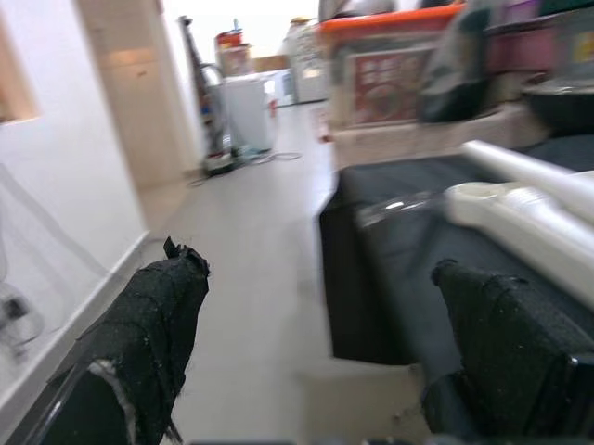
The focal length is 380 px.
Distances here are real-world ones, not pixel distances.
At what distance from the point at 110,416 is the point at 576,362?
0.07 metres

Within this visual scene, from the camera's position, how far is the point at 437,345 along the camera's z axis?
28.1cm

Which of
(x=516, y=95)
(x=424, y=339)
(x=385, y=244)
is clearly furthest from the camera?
(x=516, y=95)

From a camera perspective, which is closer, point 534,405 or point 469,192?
point 534,405

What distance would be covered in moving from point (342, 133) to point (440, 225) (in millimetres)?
594

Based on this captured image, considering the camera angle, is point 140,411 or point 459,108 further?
point 459,108

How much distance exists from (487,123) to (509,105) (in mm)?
67

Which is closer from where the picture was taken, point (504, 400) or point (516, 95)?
point (504, 400)

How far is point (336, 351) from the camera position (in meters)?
0.98

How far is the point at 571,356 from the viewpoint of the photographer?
2.39 inches

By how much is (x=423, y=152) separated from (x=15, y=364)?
1.26 m

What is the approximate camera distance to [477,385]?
0.08m

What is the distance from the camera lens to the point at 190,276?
0.09 metres

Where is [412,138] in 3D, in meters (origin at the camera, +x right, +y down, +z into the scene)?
(0.291, -0.225, 0.995)

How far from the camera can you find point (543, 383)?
6.5 centimetres

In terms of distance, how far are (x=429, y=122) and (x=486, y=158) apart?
500 mm

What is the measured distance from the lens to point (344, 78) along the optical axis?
3.193ft

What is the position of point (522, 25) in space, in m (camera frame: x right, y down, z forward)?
(0.519, -0.470, 0.892)

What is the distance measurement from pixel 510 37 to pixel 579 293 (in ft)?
2.89

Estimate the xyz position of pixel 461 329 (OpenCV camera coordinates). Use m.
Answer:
(0.039, 0.025, 0.092)

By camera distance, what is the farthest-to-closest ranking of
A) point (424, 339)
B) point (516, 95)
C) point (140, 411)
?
point (516, 95)
point (424, 339)
point (140, 411)

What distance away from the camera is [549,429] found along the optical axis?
0.07 m

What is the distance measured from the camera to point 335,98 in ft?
3.33
